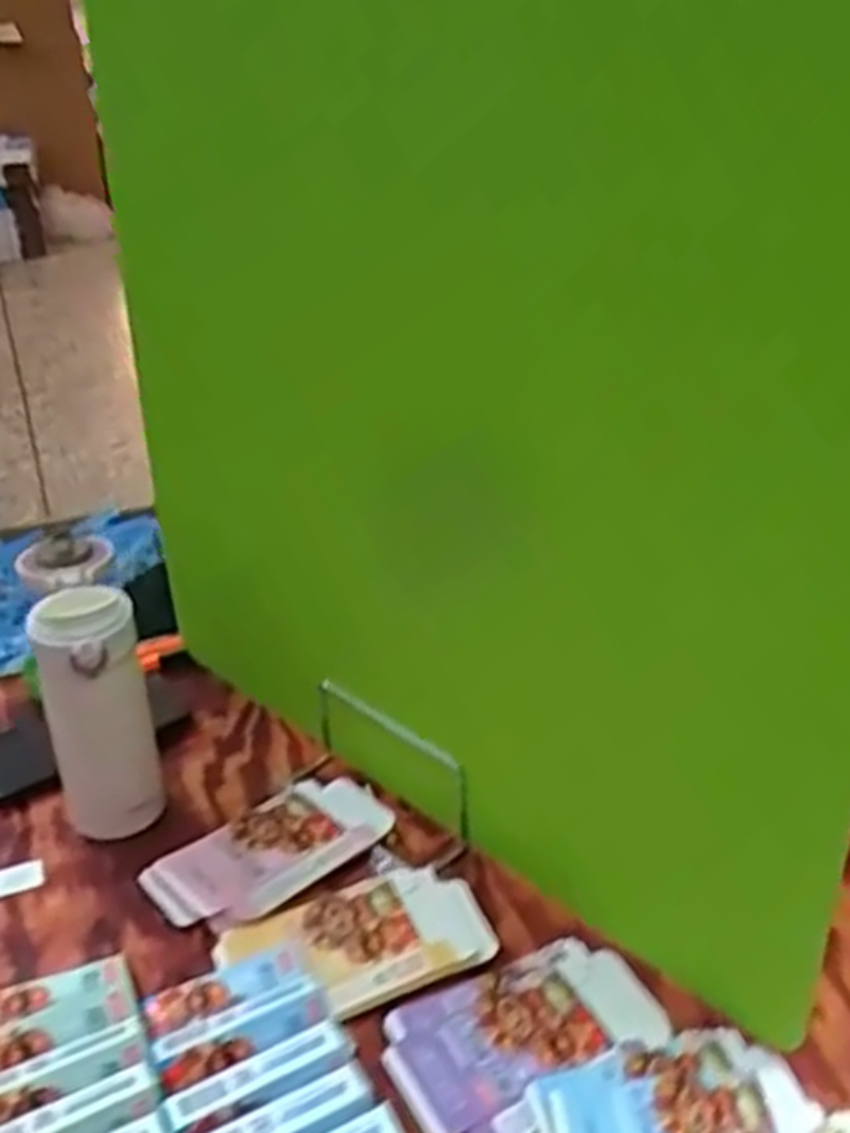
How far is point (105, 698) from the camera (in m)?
0.735
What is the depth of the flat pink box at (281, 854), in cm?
78.8
